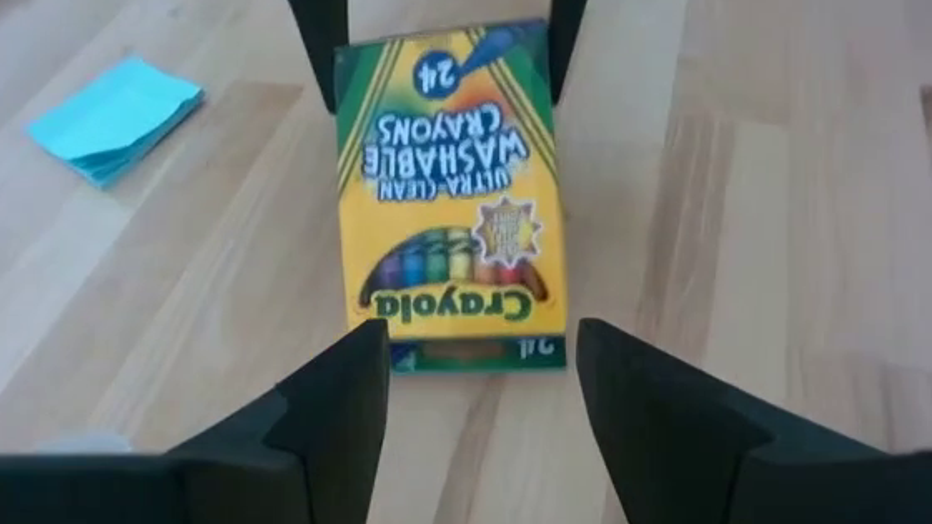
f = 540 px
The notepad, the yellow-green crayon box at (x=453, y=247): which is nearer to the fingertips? the yellow-green crayon box
